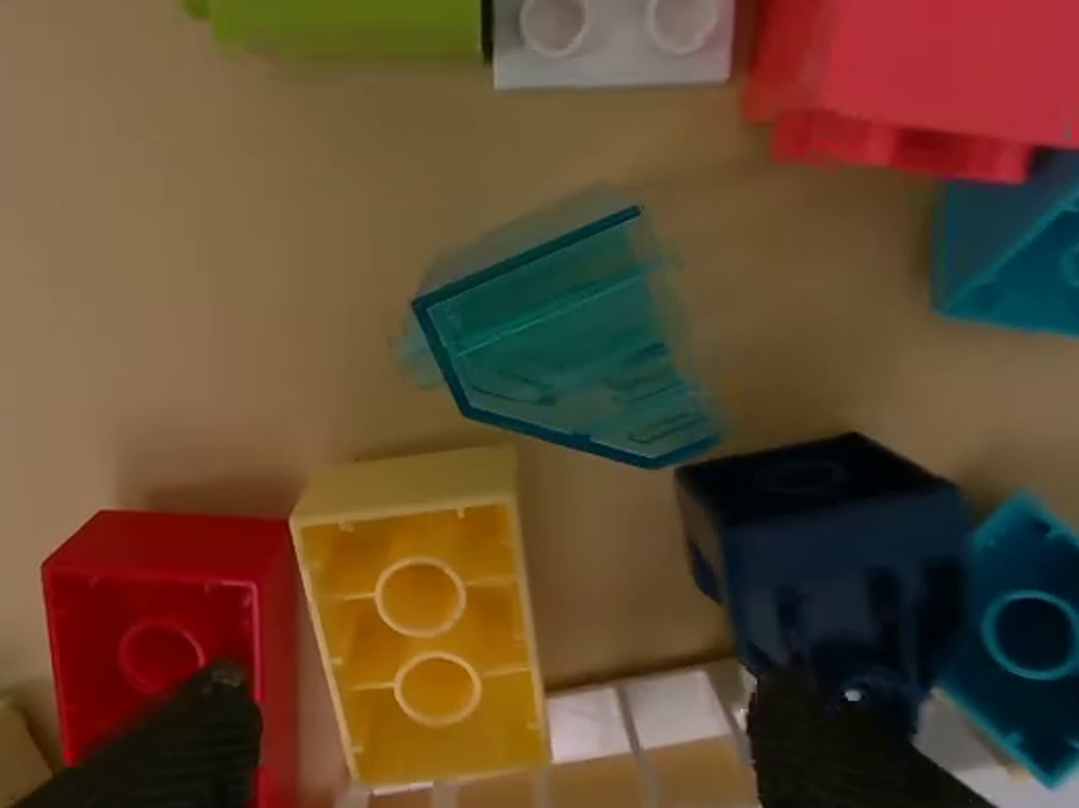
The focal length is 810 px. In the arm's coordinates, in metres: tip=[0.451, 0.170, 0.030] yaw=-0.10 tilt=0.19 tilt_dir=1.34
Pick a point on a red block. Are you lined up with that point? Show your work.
Red block: at (153, 594)
Spot straight below the gripper: (493, 594)
Offset right in the image ≈ -0.053 m
Offset up in the image ≈ -0.001 m
Image right, in the arm's axes = (cos(yaw), sin(yaw)) = (cos(-0.10), sin(-0.10)) = (0.995, -0.100)
Image up, in the arm's axes = (-sin(yaw), cos(yaw)) = (0.100, 0.995)
Move = offset right · image right + offset up · image up = -0.053 · (0.995, -0.100) + (-0.001) · (0.100, 0.995) = (-0.053, 0.004) m
New position = tip + move = (0.451, 0.170) + (-0.053, 0.004) = (0.398, 0.174) m
Length of the move = √((-0.053)² + 0.004²) = 0.053 m
Lined up (within 0.02 m)? 0.053 ≥ 0.02, so no
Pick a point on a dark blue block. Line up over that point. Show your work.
Dark blue block: at (828, 543)
Spot straight below the gripper: (493, 594)
Offset right in the image ≈ 0.045 m
Offset up in the image ≈ 0.012 m
Image right, in the arm's axes = (cos(yaw), sin(yaw)) = (cos(-0.10), sin(-0.10)) = (0.995, -0.100)
Image up, in the arm's axes = (-sin(yaw), cos(yaw)) = (0.100, 0.995)
Move = offset right · image right + offset up · image up = 0.045 · (0.995, -0.100) + 0.012 · (0.100, 0.995) = (0.046, 0.007) m
New position = tip + move = (0.451, 0.170) + (0.046, 0.007) = (0.497, 0.177) m
Length of the move = √(0.046² + 0.007²) = 0.047 m
Lined up already (within 0.02 m)? 0.047 ≥ 0.02, so no
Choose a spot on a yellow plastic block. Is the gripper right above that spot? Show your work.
Yellow plastic block: at (409, 543)
Spot straight below the gripper: (493, 594)
Offset right in the image ≈ -0.013 m
Offset up in the image ≈ 0.007 m
Image right, in the arm's axes = (cos(yaw), sin(yaw)) = (cos(-0.10), sin(-0.10)) = (0.995, -0.100)
Image up, in the arm's axes = (-sin(yaw), cos(yaw)) = (0.100, 0.995)
Move = offset right · image right + offset up · image up = -0.013 · (0.995, -0.100) + 0.007 · (0.100, 0.995) = (-0.012, 0.008) m
New position = tip + move = (0.451, 0.170) + (-0.012, 0.008) = (0.439, 0.178) m
Length of the move = √((-0.012)² + 0.008²) = 0.014 m
Lined up (within 0.02 m)? 0.014 < 0.02, so yes
